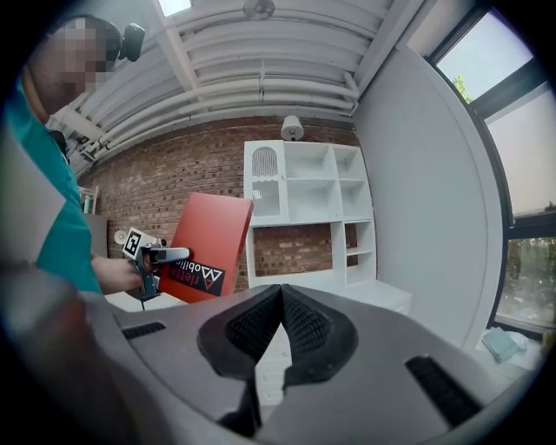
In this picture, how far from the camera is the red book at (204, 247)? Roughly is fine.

0.26m

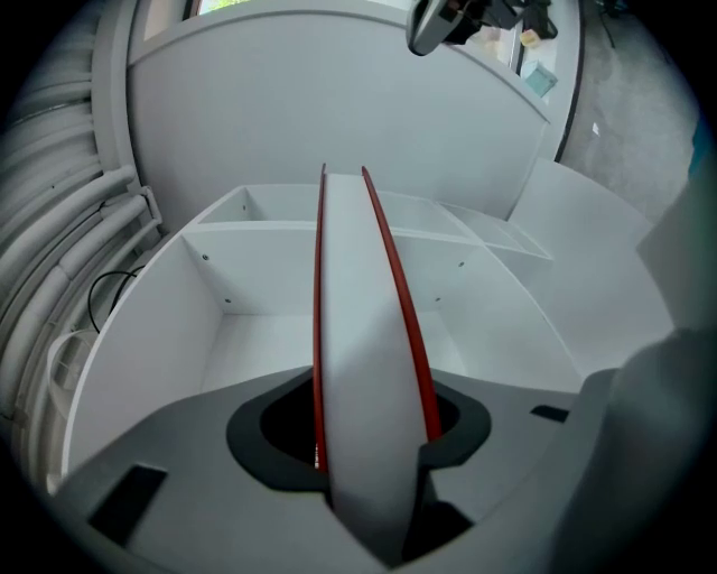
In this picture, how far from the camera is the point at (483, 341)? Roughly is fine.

0.34m

